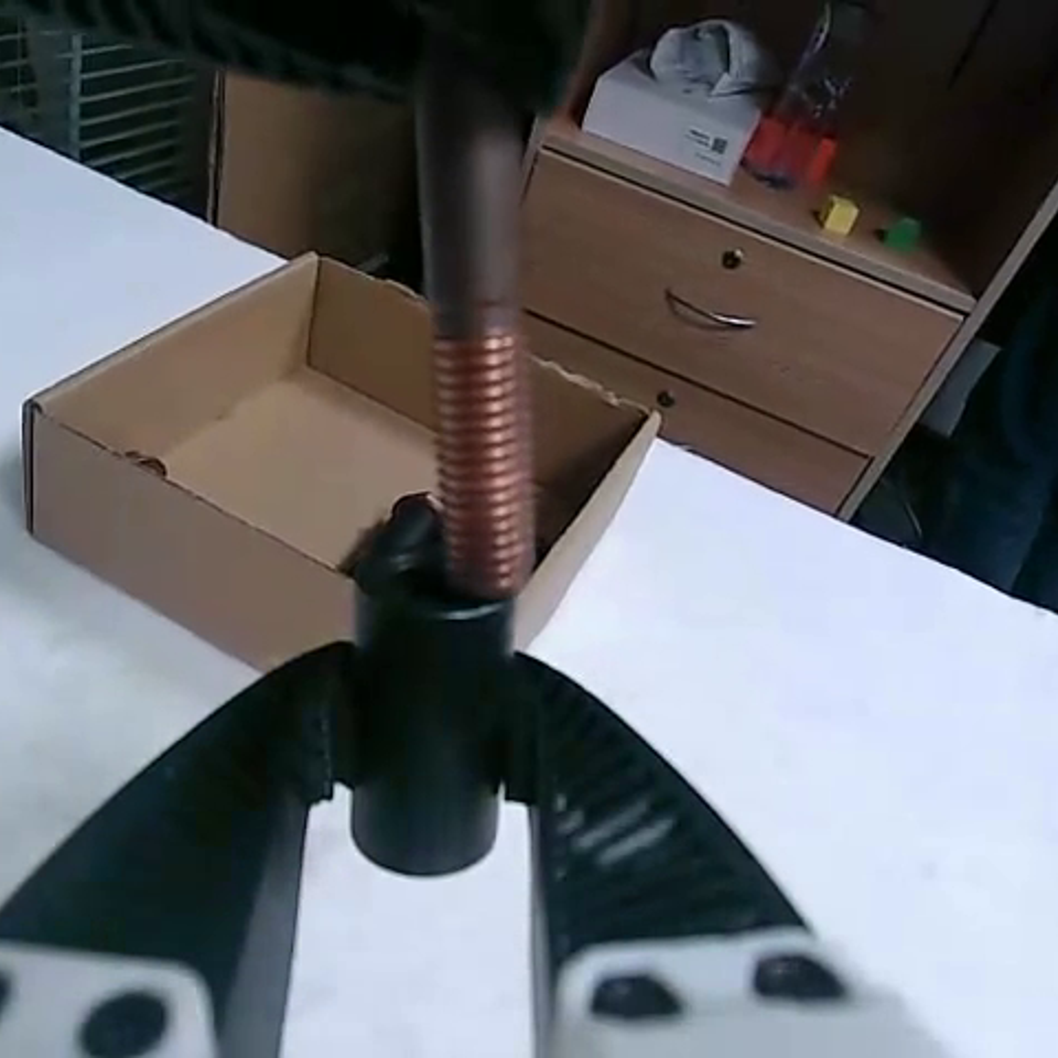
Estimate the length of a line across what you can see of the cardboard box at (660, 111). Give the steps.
Real size ~ 19.0 cm
Endpoints: (596, 89), (745, 142)
Size in pixels = sqrt((745 - 596)**2 + (142 - 89)**2) = 158 px
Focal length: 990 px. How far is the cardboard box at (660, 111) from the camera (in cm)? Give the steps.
Depth = focal length * real size / size in pixels = 990 * 19.0 / 158 = 119.1 cm
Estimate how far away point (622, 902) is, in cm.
8.8
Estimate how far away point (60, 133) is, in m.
1.08
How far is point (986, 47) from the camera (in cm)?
122.0
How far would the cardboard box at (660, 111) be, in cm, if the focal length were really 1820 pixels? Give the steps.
Depth = focal length * real size / size in pixels = 1820 * 19.0 / 158 = 218.9 cm
